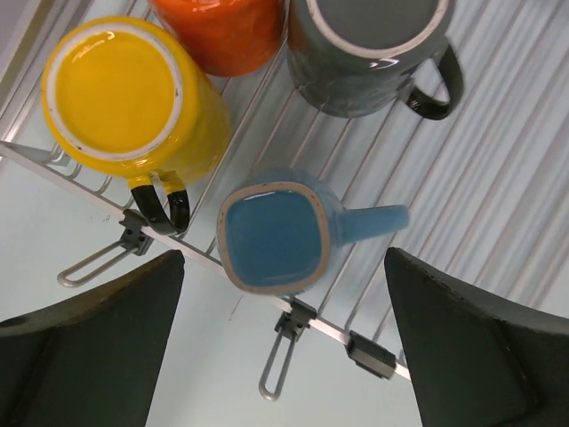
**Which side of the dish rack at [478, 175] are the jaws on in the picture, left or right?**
left

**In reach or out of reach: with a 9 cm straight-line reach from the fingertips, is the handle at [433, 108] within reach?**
no

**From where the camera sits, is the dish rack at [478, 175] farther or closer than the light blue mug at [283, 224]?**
farther

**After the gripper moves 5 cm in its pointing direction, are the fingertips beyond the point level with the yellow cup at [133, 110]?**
no

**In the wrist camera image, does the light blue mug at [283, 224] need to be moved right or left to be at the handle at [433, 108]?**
right

